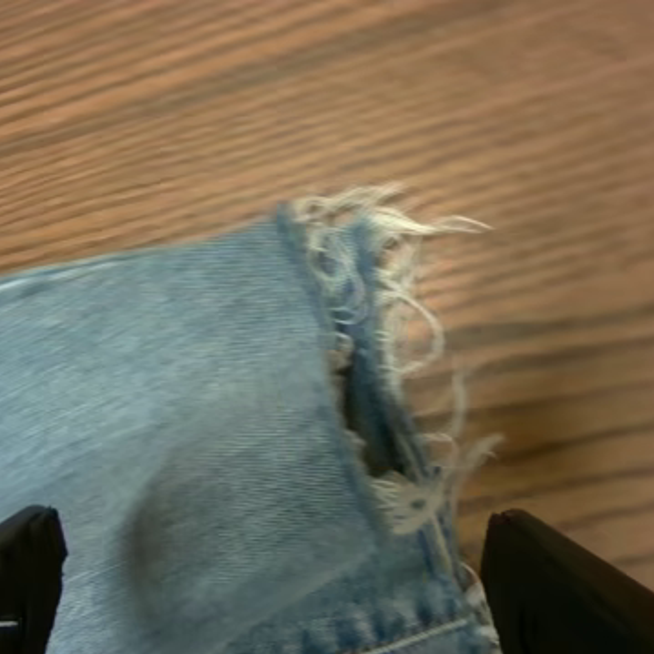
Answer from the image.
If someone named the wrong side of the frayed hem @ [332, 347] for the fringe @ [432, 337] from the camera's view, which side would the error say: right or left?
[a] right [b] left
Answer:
[b]
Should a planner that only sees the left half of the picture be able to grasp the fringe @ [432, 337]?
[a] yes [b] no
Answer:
[b]
